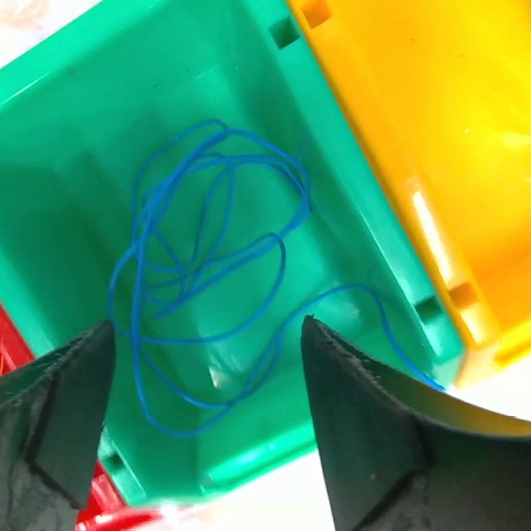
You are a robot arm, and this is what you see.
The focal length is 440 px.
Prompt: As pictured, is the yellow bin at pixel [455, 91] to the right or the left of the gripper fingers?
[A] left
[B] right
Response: B

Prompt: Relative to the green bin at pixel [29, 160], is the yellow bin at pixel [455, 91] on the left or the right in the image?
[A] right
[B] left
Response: A

